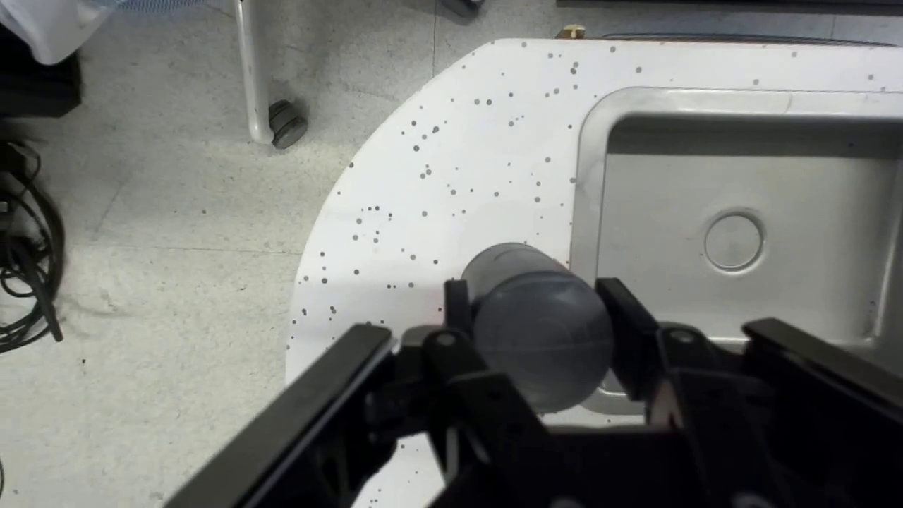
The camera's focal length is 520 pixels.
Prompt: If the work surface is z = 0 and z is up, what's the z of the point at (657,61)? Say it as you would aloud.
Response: zero millimetres

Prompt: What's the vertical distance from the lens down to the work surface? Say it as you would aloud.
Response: two hundred eighty-five millimetres

